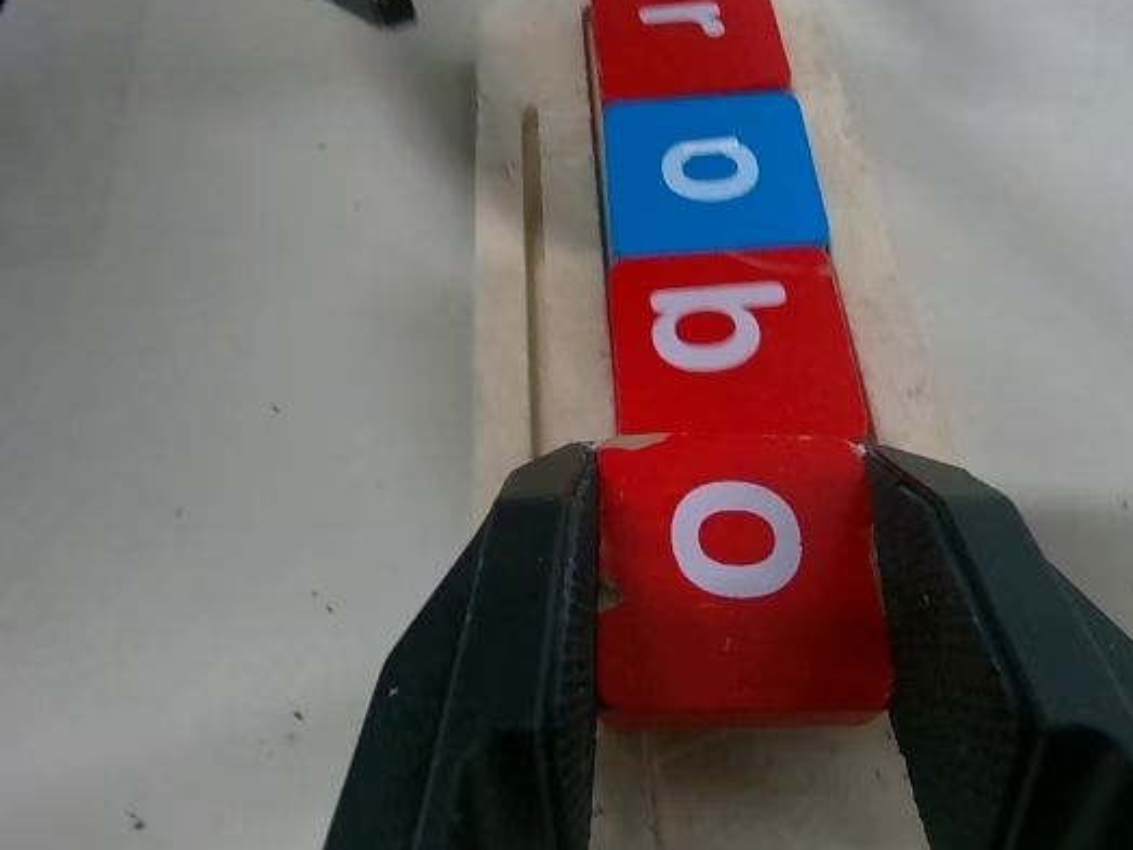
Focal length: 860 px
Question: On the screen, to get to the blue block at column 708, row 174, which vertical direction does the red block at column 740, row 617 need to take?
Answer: Up.

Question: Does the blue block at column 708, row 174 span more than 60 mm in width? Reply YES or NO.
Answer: NO.

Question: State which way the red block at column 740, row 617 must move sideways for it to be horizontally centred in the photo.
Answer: Left.

